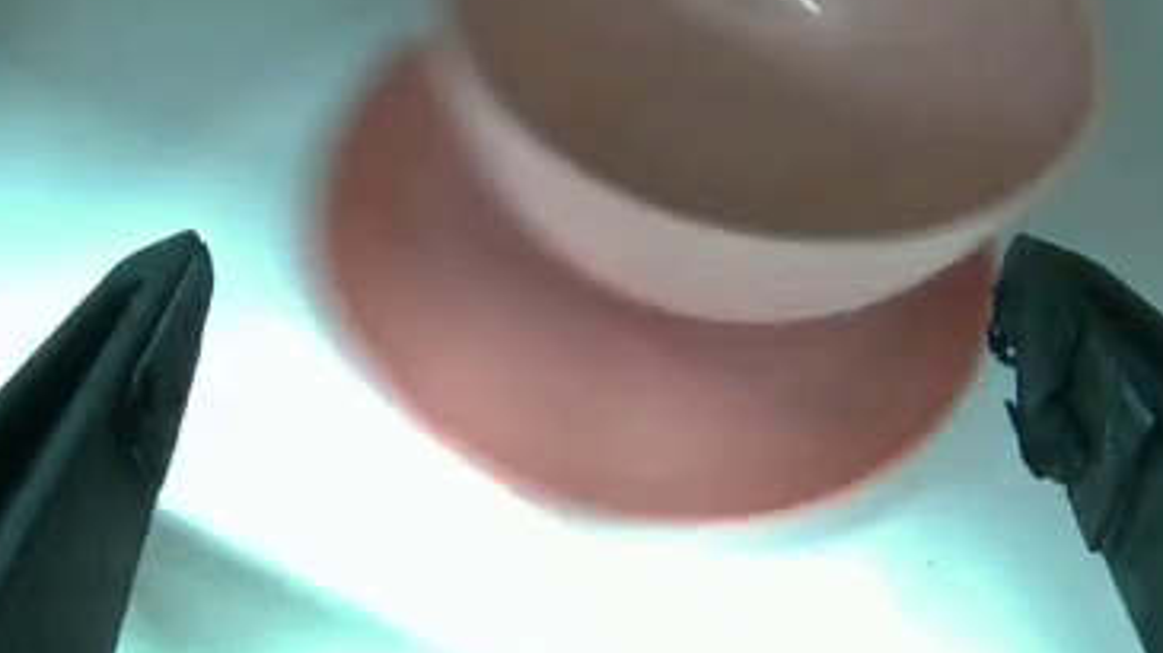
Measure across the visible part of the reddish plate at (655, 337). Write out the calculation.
Actual size ~ 15.1 cm
Opposite edges: (323, 218), (929, 435)
Apparent size = sqrt((929 - 323)**2 + (435 - 218)**2) = 644 px
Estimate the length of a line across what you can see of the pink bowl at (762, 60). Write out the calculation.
Actual size ~ 13.5 cm
Opposite edges: (438, 60), (1094, 60)
Apparent size = 1094 - 438 = 656 px
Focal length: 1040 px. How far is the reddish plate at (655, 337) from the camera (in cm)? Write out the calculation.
Distance from the camera = focal length * actual size / apparent size = 1040 * 15.1 / 644 = 24.4 cm
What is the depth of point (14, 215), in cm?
27.2
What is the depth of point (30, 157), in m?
0.281
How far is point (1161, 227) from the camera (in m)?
0.275
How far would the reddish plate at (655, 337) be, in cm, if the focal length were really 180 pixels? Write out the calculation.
Distance from the camera = focal length * actual size / apparent size = 180 * 15.1 / 644 = 4.2 cm
